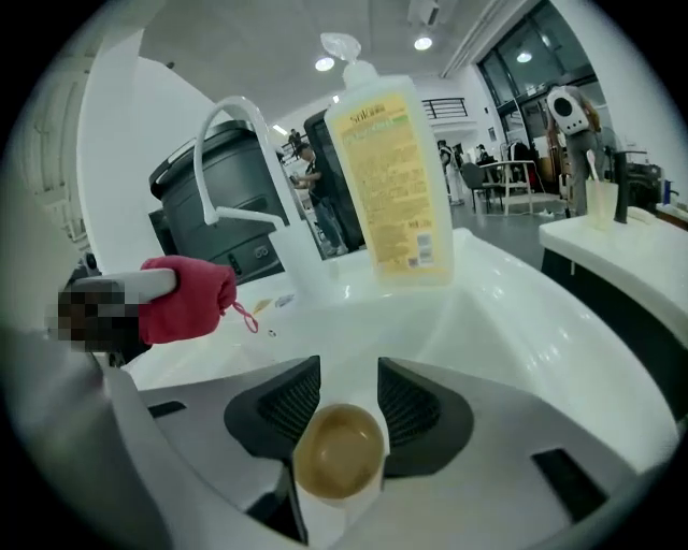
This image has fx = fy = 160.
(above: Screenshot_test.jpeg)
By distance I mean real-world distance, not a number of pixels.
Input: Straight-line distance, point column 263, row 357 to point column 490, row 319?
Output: 14.0 inches
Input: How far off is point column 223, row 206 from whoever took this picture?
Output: 18.3 inches
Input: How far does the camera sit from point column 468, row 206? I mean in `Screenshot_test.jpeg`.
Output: 94.0 inches
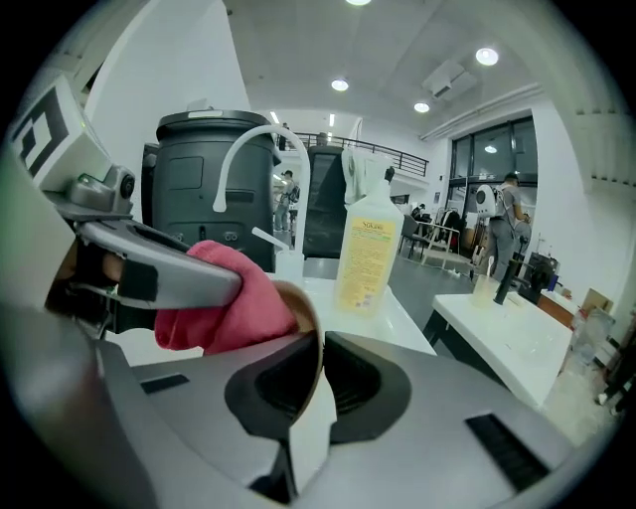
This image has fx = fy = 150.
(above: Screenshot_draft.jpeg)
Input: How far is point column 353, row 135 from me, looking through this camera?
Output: 184.5 inches
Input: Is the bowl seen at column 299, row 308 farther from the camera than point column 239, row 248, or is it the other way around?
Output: point column 239, row 248
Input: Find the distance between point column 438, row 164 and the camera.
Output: 169.7 inches
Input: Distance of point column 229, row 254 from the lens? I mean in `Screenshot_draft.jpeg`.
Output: 4.0 inches
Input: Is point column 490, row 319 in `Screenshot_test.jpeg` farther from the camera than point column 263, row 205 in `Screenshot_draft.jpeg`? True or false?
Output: false
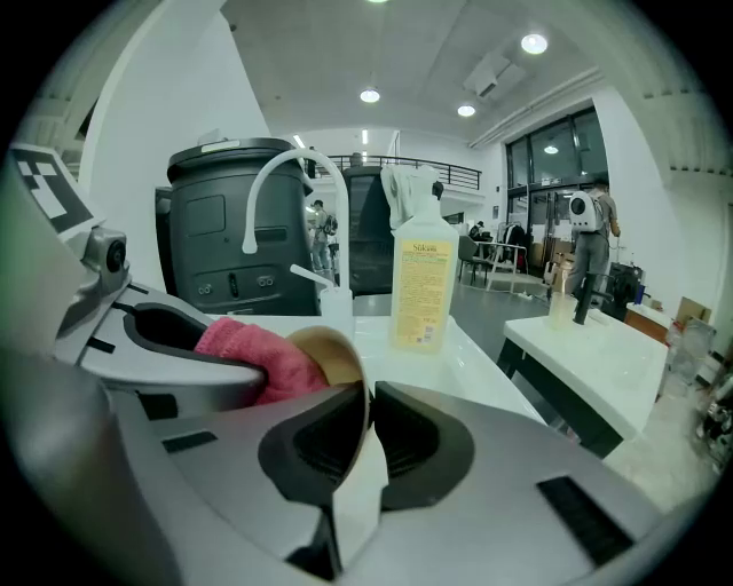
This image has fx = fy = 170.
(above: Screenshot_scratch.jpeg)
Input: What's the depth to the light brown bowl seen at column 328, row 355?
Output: 5.2 inches
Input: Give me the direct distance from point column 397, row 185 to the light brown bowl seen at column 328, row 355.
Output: 27.5 inches
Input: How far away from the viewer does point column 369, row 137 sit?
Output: 172.8 inches
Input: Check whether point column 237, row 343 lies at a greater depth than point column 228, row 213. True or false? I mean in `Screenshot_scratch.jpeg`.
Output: false
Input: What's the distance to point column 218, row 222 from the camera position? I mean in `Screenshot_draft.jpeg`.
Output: 20.6 inches
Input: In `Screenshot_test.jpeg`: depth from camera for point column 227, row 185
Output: 17.6 inches
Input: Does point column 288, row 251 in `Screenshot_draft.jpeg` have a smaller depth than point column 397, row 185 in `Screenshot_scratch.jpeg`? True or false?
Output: true
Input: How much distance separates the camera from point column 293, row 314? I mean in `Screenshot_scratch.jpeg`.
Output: 25.4 inches
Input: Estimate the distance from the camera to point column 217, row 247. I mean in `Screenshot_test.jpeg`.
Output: 20.0 inches
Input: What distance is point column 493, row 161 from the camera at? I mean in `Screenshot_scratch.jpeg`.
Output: 162.7 inches
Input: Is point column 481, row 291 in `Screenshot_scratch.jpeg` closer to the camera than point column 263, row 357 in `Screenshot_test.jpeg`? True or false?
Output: false
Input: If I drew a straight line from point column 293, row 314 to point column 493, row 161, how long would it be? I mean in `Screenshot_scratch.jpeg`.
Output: 282.1 inches
